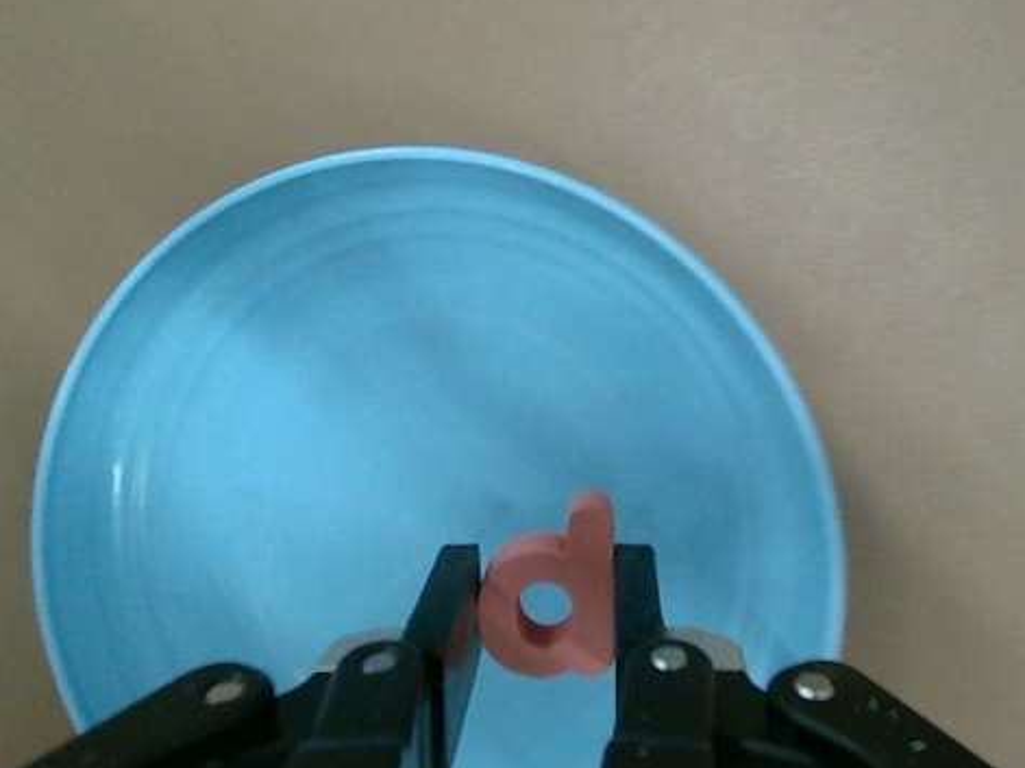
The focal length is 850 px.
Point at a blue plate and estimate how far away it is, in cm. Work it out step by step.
Position in the image: (379, 362)
Edges: (44, 450), (799, 399)
Apparent span = sqrt((799 - 44)**2 + (450 - 399)**2) = 757 px
True span ~ 18.4 cm
Distance = focal length * true span / apparent span = 850 * 18.4 / 757 = 20.7 cm
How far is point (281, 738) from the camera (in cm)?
10.8
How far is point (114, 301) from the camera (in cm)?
20.4
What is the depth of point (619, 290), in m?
0.207
